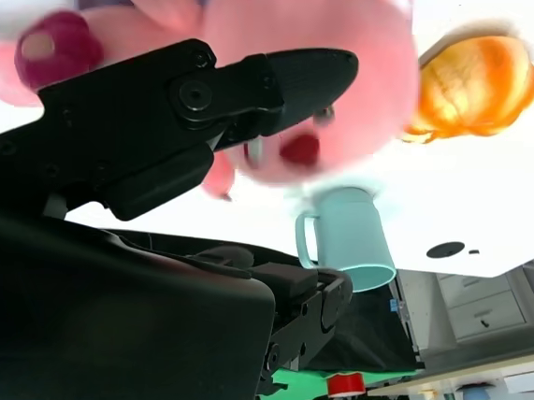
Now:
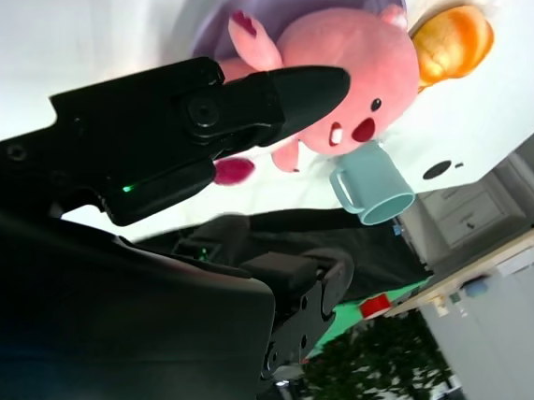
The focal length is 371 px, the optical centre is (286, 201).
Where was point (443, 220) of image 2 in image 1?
[456, 308]
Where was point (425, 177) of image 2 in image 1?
[428, 254]
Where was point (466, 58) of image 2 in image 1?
[492, 104]
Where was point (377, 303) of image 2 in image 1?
[348, 382]
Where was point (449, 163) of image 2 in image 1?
[462, 246]
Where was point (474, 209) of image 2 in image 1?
[493, 307]
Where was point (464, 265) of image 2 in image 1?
[467, 366]
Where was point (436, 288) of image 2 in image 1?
[431, 381]
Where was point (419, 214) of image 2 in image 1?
[431, 294]
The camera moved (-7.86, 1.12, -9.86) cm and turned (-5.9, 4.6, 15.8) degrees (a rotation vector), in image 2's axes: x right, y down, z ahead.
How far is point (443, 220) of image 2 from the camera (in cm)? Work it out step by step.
Same point in image 1: (456, 308)
Lens distortion: small
Corrected for the turn = (456, 308) rotated by (5.9, -4.6, -15.8) degrees = (435, 222)
Shift in x = 435 - 443 = -8 px, too small to triangulate
Depth: about 212.5 cm
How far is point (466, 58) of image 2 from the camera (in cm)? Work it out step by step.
Same point in image 1: (492, 104)
Lens distortion: small
Corrected for the turn = (492, 104) rotated by (5.9, -4.6, -15.8) degrees = (423, 18)
Shift in x = 423 - 466 = -43 px
Pixels from centre = 423 - 286 = 137 px
Depth = (focal length * move right - pixels from centre * move ahead) / shift = (371 * (-7.86) - 137 * (-9.86)) / (-43) = (-2916.06 - (-1350.82)) / (-43) = -1565.24 / (-43) = 36.4 cm
